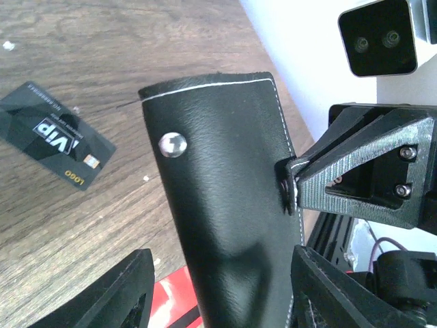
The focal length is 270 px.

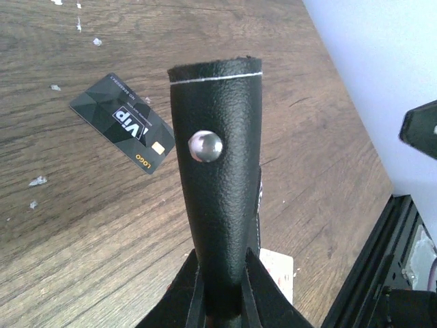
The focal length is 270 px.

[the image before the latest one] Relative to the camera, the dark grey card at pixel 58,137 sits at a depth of 21.4 cm.
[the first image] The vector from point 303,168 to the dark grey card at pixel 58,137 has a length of 19.2 cm.
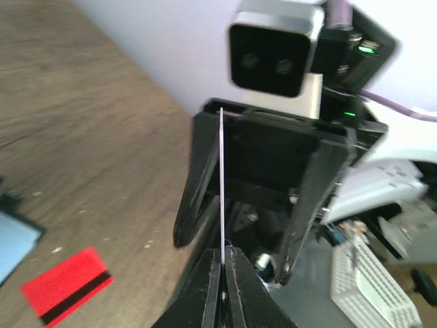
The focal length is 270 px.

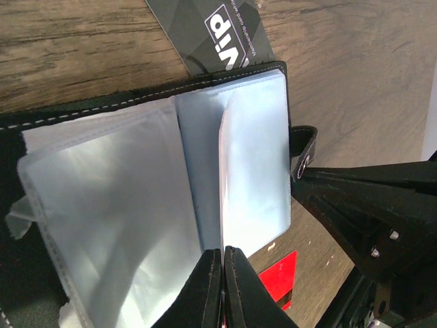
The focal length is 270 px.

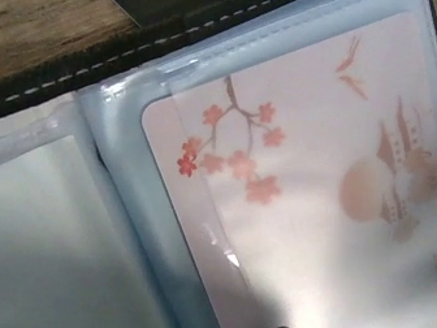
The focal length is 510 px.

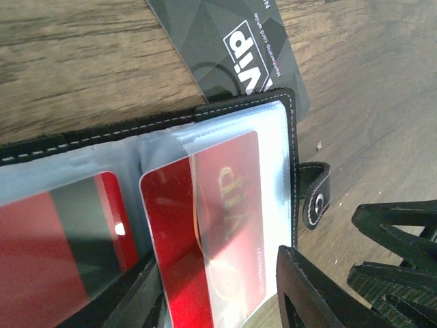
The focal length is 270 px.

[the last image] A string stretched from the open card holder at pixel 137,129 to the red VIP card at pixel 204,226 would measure 4.0 cm.
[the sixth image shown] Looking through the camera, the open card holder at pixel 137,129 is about 8.3 cm away.
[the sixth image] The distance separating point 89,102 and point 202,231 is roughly 5.5 cm.
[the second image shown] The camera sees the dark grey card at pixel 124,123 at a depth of 23.1 cm.
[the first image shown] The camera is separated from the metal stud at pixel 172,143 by 8.7 cm.
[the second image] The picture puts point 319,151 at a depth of 41.9 cm.
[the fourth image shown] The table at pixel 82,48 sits 8.4 cm from the camera.
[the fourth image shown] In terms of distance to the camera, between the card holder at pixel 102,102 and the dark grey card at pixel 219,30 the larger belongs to the dark grey card.
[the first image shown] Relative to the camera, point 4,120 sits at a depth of 19.1 cm.
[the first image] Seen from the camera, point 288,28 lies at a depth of 59.6 cm.
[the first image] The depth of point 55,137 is 21.2 cm.
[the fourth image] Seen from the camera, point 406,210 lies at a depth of 12.7 cm.
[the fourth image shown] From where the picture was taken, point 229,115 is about 11.7 cm away.
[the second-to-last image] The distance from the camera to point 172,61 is 8.2 cm.
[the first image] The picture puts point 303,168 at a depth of 13.3 cm.
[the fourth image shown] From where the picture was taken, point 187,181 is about 11.0 cm away.
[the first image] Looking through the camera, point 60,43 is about 24.2 cm away.
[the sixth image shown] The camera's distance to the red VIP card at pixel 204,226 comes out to 9.4 cm.
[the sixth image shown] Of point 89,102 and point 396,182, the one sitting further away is point 396,182.
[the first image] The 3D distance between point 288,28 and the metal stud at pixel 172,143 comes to 61.4 cm.
